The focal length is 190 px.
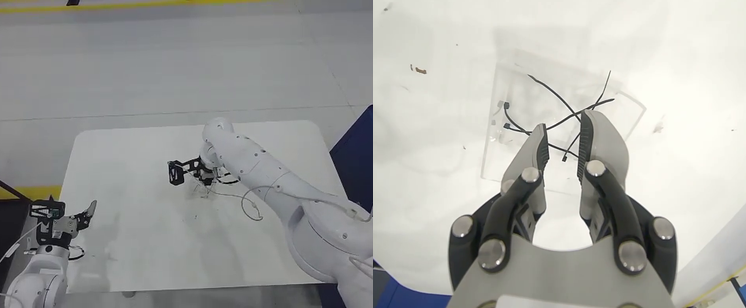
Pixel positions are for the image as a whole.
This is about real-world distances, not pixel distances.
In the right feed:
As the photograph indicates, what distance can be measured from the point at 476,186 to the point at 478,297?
0.173 m

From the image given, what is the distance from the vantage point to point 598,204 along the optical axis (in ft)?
0.269

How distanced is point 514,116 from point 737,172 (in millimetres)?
250

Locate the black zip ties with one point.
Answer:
[564, 102]

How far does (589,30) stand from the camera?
114mm

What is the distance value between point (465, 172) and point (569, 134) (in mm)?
117

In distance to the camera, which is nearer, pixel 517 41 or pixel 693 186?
pixel 517 41

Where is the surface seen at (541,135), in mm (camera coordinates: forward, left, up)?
(113, 10, 11)

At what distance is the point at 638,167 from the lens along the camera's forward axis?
0.200 m

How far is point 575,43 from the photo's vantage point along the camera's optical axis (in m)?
0.119

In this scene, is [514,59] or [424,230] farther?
[424,230]

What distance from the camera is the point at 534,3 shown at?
0.337 ft

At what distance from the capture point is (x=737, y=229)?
1.798 meters

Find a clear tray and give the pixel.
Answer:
[507, 159]

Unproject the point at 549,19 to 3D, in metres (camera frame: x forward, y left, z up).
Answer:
(0.109, 0.006, 0.085)

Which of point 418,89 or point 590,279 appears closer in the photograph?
point 590,279

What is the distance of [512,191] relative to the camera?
82mm

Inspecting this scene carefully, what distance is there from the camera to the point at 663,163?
19.8cm

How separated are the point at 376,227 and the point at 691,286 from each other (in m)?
3.712
